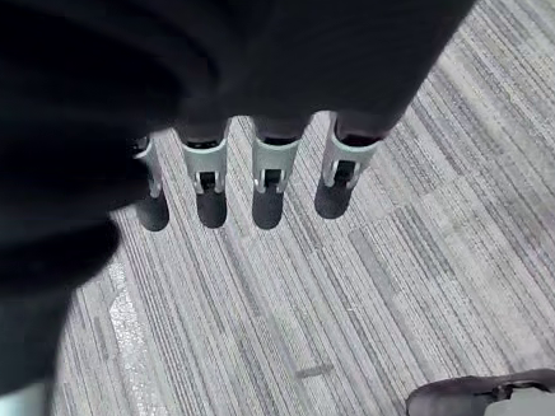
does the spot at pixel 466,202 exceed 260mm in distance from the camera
Yes.
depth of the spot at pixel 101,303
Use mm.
It's roughly 659mm from the lens.
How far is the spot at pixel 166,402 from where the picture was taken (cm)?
That's 58.6cm.
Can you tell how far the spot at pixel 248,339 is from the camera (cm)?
Around 60.7cm.
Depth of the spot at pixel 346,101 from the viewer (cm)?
The spot at pixel 346,101 sits about 10.1cm away.
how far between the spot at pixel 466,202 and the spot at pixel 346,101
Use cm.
Around 59.5cm.
